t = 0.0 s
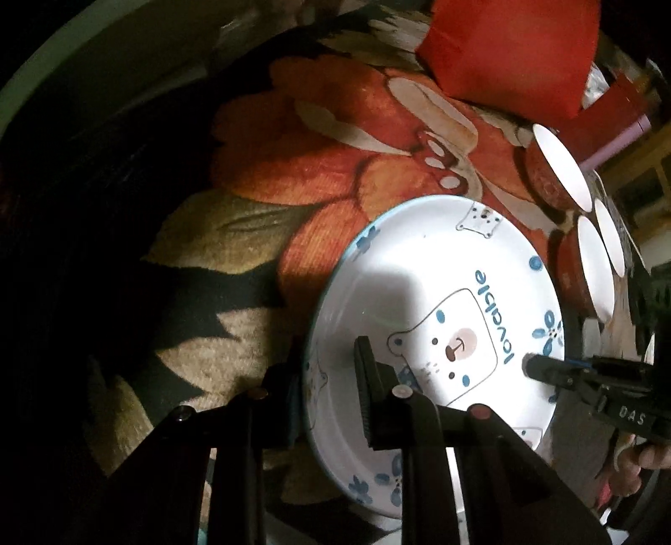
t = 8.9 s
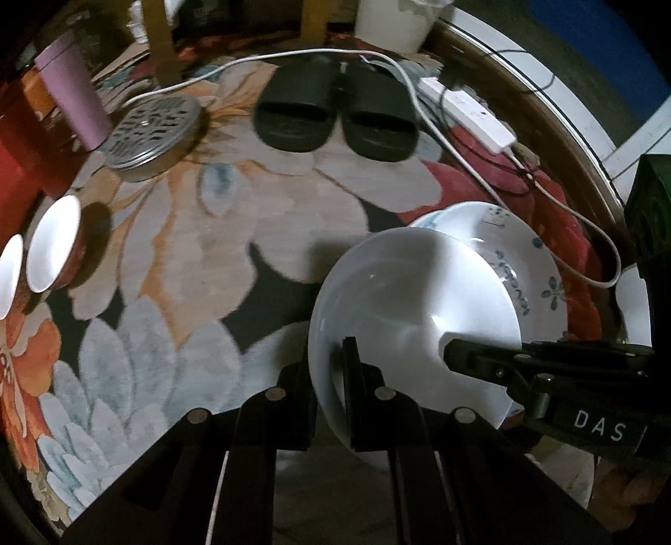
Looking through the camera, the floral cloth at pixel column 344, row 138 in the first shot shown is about 7 in away.
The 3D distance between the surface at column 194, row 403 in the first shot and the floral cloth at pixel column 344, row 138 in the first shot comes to 8 in.
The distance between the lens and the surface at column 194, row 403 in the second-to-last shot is 4 in.
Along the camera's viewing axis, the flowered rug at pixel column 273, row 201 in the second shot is 9 in out.
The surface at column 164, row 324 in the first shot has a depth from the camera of 5 in.
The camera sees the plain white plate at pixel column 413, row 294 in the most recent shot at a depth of 5 in.
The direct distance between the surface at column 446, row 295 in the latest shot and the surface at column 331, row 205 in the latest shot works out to 6 in.
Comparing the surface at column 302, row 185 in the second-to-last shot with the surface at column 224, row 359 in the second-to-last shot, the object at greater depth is the surface at column 302, row 185 in the second-to-last shot.
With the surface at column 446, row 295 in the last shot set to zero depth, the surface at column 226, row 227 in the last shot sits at 3 in.
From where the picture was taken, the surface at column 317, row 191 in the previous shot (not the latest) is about 6 in away.
